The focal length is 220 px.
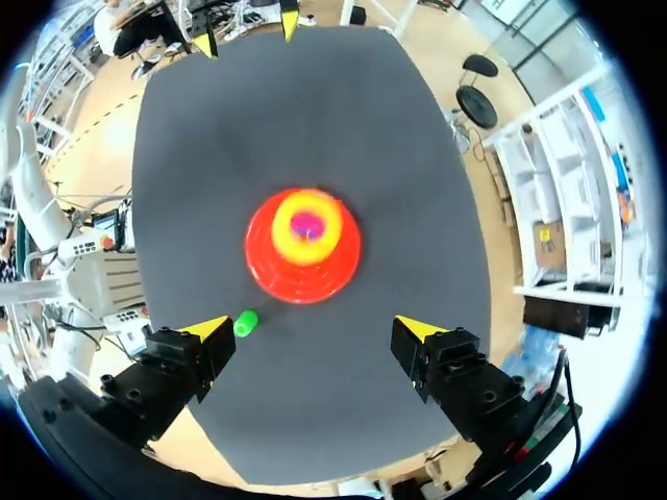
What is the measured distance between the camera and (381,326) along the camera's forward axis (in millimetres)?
333

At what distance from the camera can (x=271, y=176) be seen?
0.337m

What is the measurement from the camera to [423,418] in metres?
0.323

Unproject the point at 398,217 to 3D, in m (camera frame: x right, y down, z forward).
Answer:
(0.127, -0.043, 0.344)

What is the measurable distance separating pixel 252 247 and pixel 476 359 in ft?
0.974

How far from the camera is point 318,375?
322mm

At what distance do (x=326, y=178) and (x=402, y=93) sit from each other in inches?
10.57

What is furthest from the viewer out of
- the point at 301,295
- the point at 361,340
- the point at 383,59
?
the point at 383,59

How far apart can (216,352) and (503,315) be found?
1.760m

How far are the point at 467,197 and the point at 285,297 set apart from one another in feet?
1.237

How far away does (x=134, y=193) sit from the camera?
319 mm

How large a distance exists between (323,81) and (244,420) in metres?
0.686

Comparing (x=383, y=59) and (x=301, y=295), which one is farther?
(x=383, y=59)

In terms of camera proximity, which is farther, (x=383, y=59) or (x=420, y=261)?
(x=383, y=59)

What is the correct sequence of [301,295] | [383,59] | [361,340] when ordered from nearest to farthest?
[301,295] → [361,340] → [383,59]

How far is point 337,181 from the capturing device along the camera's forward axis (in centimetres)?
34.2

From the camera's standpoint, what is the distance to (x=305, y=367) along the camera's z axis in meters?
0.321

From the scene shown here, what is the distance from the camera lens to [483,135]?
1.162 meters

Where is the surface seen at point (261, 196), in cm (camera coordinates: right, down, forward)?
(-9.4, -7.4, 33.4)

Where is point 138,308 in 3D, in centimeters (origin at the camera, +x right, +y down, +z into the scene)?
(-48.4, 17.4, 41.5)

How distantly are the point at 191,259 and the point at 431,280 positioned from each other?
1.340 feet

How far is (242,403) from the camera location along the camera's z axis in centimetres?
30.9

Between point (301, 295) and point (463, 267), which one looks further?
point (463, 267)
